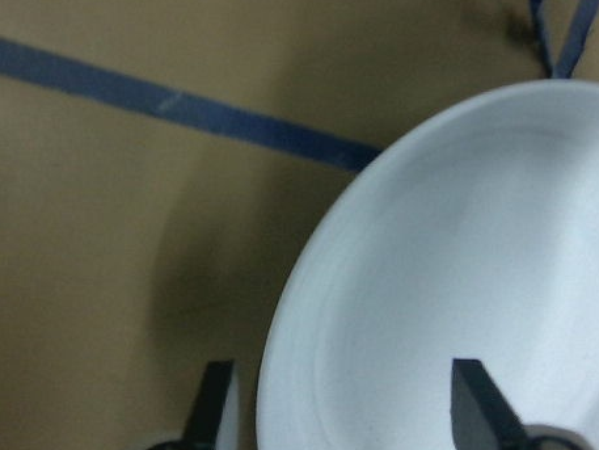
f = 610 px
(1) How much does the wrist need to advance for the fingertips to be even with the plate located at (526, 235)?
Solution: Approximately 79 mm.
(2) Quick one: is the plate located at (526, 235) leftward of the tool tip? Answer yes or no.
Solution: No.
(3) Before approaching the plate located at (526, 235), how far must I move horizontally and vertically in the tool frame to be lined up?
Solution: Right by 76 mm; up by 25 mm.
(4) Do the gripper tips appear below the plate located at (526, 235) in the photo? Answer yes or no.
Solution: Yes.
